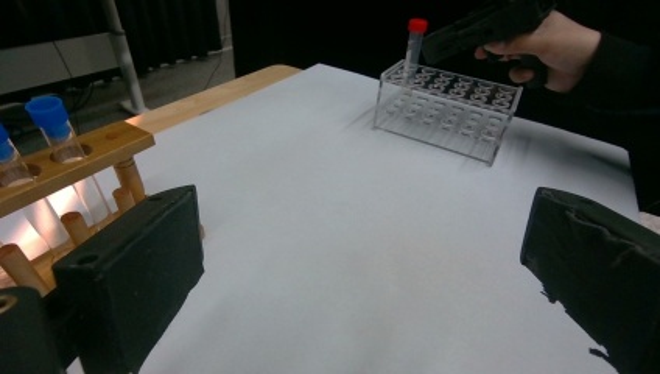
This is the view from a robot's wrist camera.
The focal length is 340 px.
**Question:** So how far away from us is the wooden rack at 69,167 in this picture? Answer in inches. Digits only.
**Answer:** 7.9

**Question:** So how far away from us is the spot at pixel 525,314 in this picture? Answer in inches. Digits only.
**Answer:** 9.5

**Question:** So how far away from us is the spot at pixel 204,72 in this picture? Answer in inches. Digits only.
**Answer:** 88.6

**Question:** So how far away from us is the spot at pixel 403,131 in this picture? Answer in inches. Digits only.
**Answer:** 17.4

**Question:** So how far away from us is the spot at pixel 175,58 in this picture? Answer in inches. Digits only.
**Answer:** 89.5

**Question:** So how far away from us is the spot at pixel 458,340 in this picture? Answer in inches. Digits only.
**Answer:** 8.7

